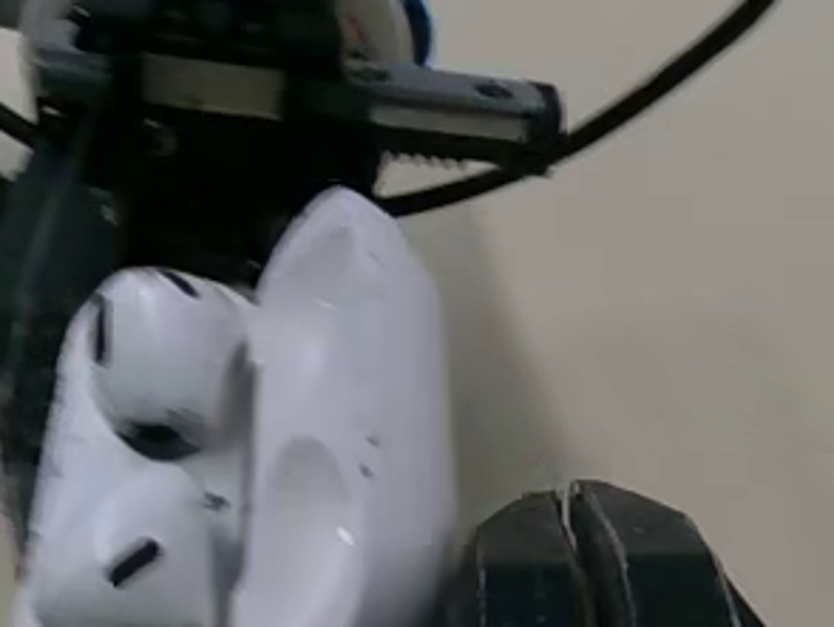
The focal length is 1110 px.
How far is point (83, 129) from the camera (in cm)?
15.3
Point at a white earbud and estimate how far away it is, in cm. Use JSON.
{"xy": [165, 344], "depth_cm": 9.2}
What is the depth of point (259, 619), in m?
0.082
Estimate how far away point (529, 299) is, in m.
0.314
